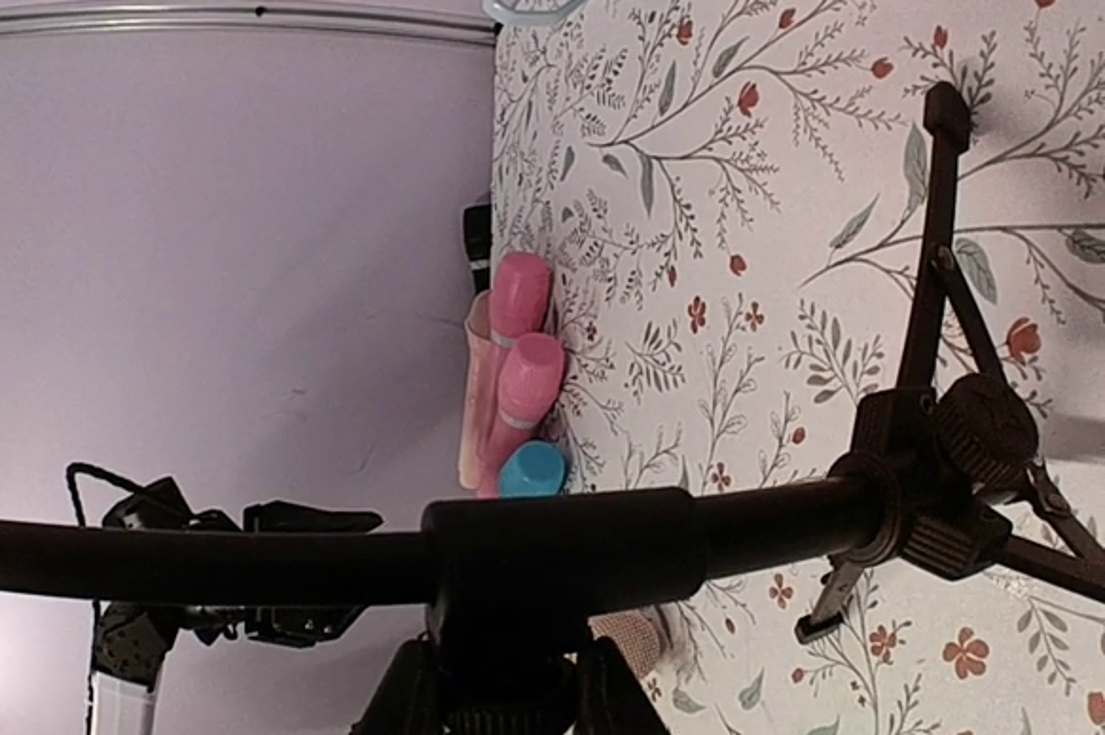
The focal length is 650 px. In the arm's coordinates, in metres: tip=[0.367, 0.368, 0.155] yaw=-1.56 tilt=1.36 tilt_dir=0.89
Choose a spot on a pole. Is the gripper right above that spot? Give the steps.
Pole: pixel (554, 548)
Spot straight below the gripper: (1020, 548)
Gap right in the picture ≈ 0.016 m (as if seen from straight overhead; perspective puts the point's pixel left of the landing spot)
Gap up in the picture ≈ 0.020 m
Picture right, in the arm's axes = (cos(yaw), sin(yaw)) = (cos(-1.56), sin(-1.56)) = (0.011, -1.000)
Picture up, in the arm's axes = (-sin(yaw), cos(yaw)) = (1.000, 0.011)
Move = gap right * picture right + gap up * picture up = 0.016 * (0.011, -1.000) + 0.020 * (1.000, 0.011) = (0.020, -0.016) m
New position = tip + move = (0.367, 0.368) + (0.020, -0.016) = (0.387, 0.352) m
Distance to move = sqrt(0.020^2 + (-0.016)^2) = 0.026 m
Lined up (within 0.02 m)? 0.026 >= 0.02, so no
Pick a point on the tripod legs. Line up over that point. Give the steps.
Tripod legs: pixel (931, 453)
Spot straight below the gripper: (1020, 548)
Gap right in the picture ≈ 0.016 m (as if seen from straight overhead; perspective puts the point's pixel left of the landing spot)
Gap up in the picture ≈ 0.029 m
Picture right, in the arm's axes = (cos(yaw), sin(yaw)) = (cos(-1.56), sin(-1.56)) = (0.011, -1.000)
Picture up, in the arm's axes = (-sin(yaw), cos(yaw)) = (1.000, 0.011)
Move = gap right * picture right + gap up * picture up = 0.016 * (0.011, -1.000) + 0.029 * (1.000, 0.011) = (0.029, -0.016) m
New position = tip + move = (0.367, 0.368) + (0.029, -0.016) = (0.396, 0.352) m
Distance to move = sqrt(0.029^2 + (-0.016)^2) = 0.033 m
Already lined up (within 0.02 m)? 0.033 >= 0.02, so no
